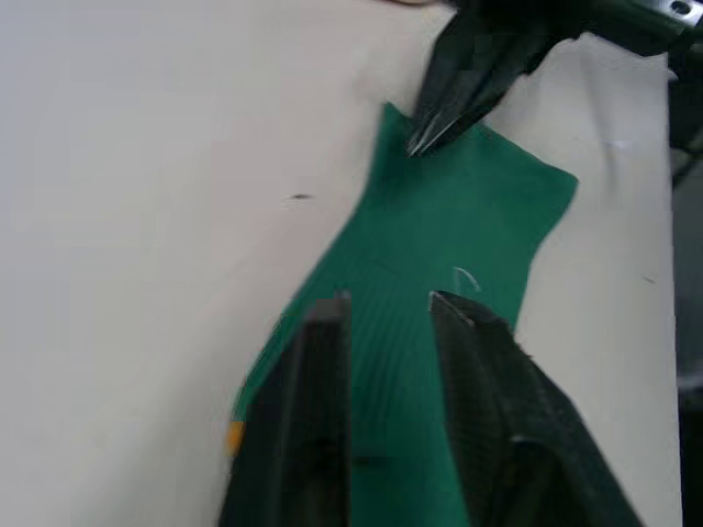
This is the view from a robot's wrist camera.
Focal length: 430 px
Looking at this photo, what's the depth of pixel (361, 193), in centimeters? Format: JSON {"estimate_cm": 19.9}
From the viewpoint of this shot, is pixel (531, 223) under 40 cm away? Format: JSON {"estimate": true}
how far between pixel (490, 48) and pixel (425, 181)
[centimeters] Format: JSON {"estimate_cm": 6.1}
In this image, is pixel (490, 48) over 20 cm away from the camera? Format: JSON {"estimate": false}
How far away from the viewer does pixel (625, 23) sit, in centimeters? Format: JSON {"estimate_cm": 15.8}
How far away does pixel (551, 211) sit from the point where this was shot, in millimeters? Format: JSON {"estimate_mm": 202}
